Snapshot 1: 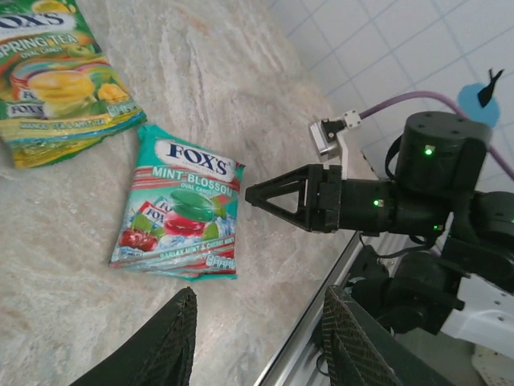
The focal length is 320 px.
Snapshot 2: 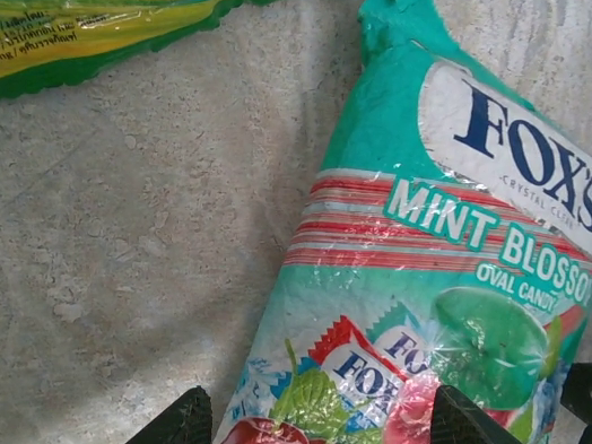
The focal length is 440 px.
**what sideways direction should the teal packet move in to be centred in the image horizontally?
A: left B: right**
A

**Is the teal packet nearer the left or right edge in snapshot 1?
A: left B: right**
A

